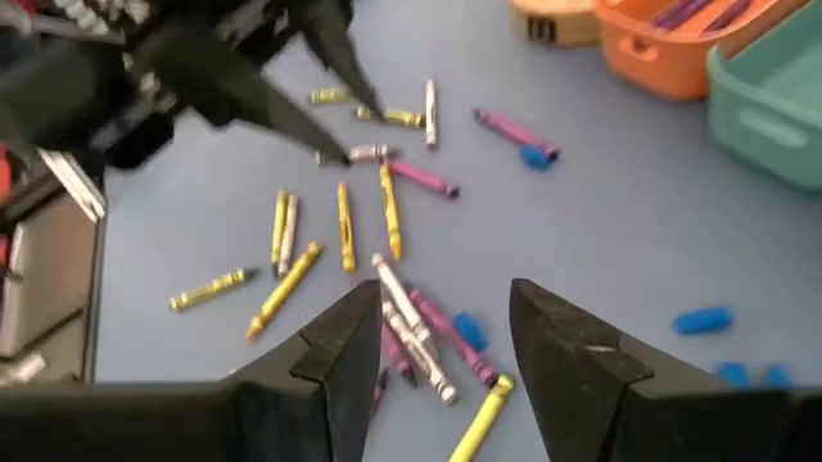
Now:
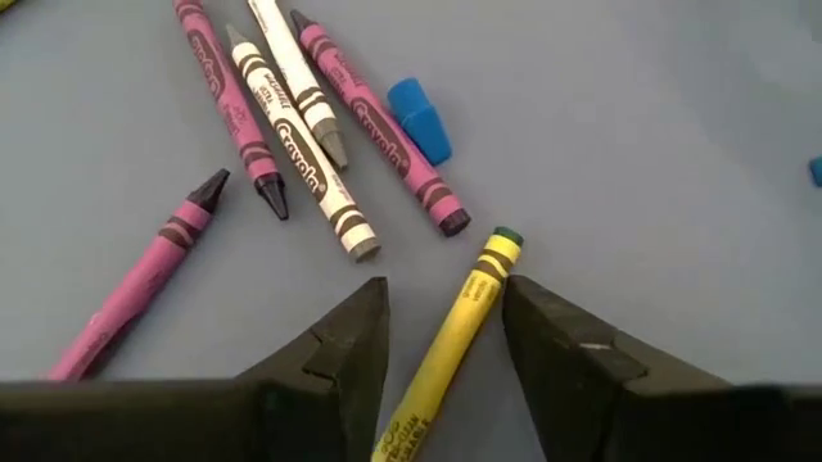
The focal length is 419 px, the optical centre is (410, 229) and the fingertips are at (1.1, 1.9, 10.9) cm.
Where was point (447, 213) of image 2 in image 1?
[487, 376]
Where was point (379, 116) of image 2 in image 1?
[450, 332]
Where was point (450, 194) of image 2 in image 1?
[487, 366]
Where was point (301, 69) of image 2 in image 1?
[412, 314]
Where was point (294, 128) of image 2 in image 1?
[414, 344]
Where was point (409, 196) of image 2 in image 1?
[470, 370]
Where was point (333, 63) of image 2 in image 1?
[426, 308]
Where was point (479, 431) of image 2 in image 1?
out of view
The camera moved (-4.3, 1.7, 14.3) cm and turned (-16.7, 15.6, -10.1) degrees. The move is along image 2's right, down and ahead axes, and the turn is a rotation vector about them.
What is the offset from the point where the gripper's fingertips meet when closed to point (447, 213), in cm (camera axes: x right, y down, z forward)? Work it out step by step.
Match in image 1: (487, 376)
Lens distortion: small
Corrected for the turn = (487, 376) rotated by (16.7, -15.6, 10.1) degrees = (356, 248)
Parallax in x = 356 − 447 = -91 px
Pixels from centre = 356 − 410 = -54 px
Depth = (focal length × move right − pixels from centre × move ahead) / parallax = (419 × (-4.3) − (-54) × 14.3) / (-91) = (-1801.7 − (-772.2)) / (-91) = -1029.5 / (-91) = 11.3 cm
Right of the camera = (x − centre x) × depth / focal length = (447 − 410) × 11.3 / 419 = 1.0 cm
Down from the camera = (y − centre y) × depth / focal length = (213 − 229) × 11.3 / 419 = -0.4 cm
From the fingertips = (right, down, depth) − fingertips = (1.0, -0.4, 11.3) − (1.1, 1.9, 10.9) = (-0.1, -2.3, 0.4) cm
Would the fingertips close on that exact spot? no
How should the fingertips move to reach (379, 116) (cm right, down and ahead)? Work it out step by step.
Match in image 1: (450, 332)
Lens distortion: small
Corrected for the turn = (450, 332) rotated by (16.7, -15.6, 10.1) degrees = (327, 204)
Parallax in y = 204 − 116 = 88 px
Pixels from centre = 204 − 229 = -25 px
Depth = (focal length × move down − pixels from centre × move ahead) / parallax = (419 × 1.7 − (-25) × 14.3) / 88 = (712.3 − (-357.5)) / 88 = 1069.8 / 88 = 12.2 cm
Right of the camera = (x − centre x) × depth / focal length = (379 − 410) × 12.2 / 419 = -0.9 cm
Down from the camera = (y − centre y) × depth / focal length = (116 − 229) × 12.2 / 419 = -3.3 cm
From the fingertips = (right, down, depth) − fingertips = (-0.9, -3.3, 12.2) − (1.1, 1.9, 10.9) = (-2.0, -5.2, 1.3) cm
Would the fingertips close on that exact spot? no
